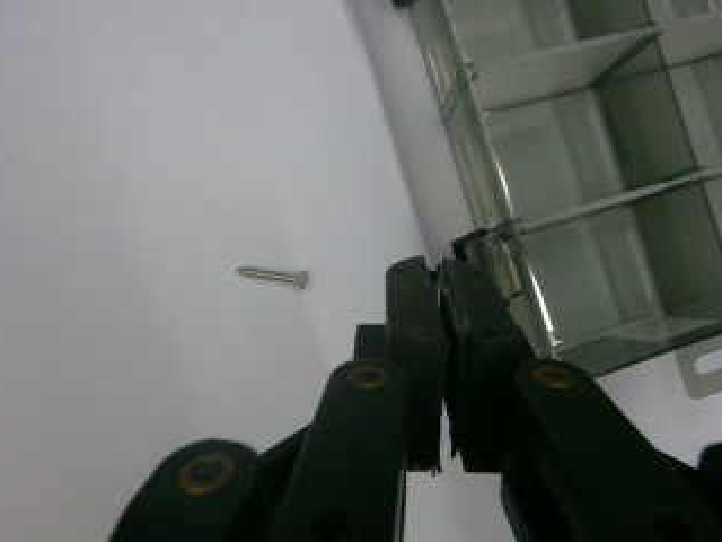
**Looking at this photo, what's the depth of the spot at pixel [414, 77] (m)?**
0.186 meters

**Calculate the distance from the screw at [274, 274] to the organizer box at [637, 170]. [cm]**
14.0 centimeters

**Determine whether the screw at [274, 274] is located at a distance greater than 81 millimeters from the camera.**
Yep

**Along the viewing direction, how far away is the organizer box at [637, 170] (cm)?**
17.7 centimeters

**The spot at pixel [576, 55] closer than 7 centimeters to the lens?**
Nope

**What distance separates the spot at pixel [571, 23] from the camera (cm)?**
19.0 centimeters

